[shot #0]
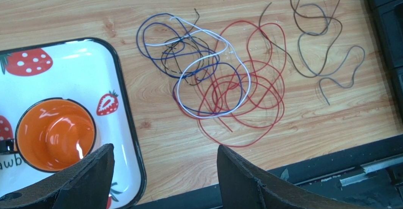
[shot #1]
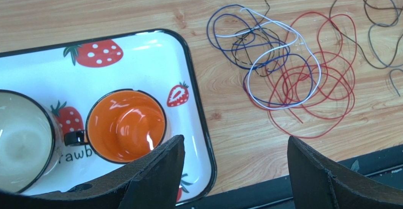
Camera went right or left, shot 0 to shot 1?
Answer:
left
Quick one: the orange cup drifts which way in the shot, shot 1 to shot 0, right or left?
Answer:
left
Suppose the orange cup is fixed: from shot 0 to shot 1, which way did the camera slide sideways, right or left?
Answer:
left
